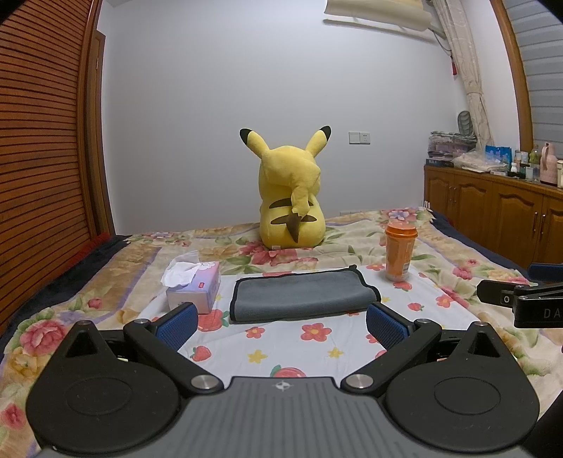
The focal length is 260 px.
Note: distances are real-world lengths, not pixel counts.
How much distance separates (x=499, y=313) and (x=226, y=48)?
6.838 ft

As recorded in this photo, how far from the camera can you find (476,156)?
137.6 centimetres

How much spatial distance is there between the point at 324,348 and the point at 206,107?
5.794 feet

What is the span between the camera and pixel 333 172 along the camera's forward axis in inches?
73.03

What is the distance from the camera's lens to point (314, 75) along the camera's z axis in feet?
5.26

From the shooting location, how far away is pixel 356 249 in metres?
0.85

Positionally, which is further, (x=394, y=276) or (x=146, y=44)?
(x=146, y=44)

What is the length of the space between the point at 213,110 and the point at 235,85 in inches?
9.29

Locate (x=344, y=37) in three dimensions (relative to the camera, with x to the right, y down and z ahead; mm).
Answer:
(460, -1577, 1505)

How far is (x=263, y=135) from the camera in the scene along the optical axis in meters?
1.72

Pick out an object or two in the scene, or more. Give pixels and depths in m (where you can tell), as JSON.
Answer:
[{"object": "white flowered cloth", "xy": [291, 345], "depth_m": 0.412}, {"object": "orange cup", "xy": [398, 250], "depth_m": 0.571}, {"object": "slatted wardrobe", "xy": [42, 159]}, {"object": "grey towel", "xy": [302, 294], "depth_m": 0.547}, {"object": "yellow plush toy", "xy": [290, 197], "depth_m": 0.870}, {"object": "tissue box", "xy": [193, 286], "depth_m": 0.500}]

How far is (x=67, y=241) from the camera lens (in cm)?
66.1

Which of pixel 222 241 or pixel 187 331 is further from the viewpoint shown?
pixel 222 241

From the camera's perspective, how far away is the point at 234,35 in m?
1.44

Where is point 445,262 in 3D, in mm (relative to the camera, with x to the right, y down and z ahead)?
(504, 57, 706)

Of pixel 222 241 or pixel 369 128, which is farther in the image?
pixel 369 128

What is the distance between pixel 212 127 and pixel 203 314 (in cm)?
154.1

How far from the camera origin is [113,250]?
0.82 metres
